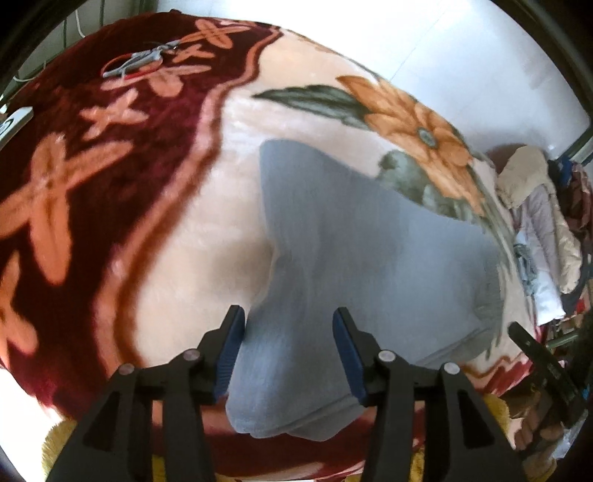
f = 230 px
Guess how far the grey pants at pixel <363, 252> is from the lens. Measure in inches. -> 7.0 inches.
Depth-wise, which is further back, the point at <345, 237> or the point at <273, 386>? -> The point at <345, 237>.
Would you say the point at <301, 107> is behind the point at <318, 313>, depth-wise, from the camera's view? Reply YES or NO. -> YES.
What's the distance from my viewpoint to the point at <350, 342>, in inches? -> 3.5 inches.
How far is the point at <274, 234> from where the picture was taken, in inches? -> 6.2 inches.
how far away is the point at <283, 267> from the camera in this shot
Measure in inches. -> 5.8 inches.
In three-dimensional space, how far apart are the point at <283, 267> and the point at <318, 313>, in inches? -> 1.5 inches.
